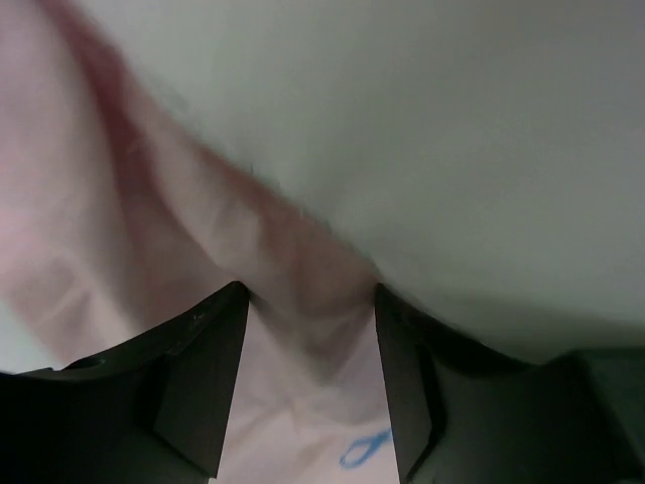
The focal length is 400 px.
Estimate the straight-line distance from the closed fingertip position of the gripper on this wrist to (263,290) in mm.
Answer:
17

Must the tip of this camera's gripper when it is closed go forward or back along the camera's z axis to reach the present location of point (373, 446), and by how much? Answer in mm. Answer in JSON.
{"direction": "forward", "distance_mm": 36}

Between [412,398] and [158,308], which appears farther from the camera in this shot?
[158,308]

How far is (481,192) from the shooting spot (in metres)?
0.12

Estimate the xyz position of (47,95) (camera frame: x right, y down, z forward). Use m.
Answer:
(-0.085, -0.046, 0.119)

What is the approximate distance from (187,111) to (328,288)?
0.255ft

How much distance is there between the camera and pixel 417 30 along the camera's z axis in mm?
105

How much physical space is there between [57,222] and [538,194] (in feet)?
0.52

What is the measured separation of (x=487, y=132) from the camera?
11.2cm

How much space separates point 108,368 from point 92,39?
0.10 metres

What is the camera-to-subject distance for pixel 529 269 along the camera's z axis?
126mm

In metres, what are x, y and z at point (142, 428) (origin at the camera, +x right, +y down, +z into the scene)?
(-0.031, 0.031, 0.067)

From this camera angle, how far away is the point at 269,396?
0.568ft

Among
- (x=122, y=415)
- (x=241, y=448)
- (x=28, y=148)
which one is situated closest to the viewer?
(x=122, y=415)

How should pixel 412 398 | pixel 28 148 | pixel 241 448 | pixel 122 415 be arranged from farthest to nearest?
pixel 241 448 > pixel 28 148 > pixel 412 398 > pixel 122 415

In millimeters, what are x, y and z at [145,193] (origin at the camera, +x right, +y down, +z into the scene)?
(-63, -19, 138)

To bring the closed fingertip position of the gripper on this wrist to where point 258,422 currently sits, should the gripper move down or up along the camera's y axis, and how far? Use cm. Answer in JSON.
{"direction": "down", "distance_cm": 6.3}

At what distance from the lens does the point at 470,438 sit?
6.0 cm

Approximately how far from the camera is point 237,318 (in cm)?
13.8

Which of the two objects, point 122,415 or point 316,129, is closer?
point 122,415

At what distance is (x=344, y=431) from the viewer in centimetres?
17.9

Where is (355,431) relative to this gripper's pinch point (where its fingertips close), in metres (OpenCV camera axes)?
(0.020, 0.067, 0.030)

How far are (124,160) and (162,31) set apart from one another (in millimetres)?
44

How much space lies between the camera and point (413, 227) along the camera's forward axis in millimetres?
131

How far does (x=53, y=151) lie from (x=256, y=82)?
0.226 ft

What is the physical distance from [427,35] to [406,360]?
3.37 inches

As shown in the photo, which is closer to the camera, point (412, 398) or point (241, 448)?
point (412, 398)
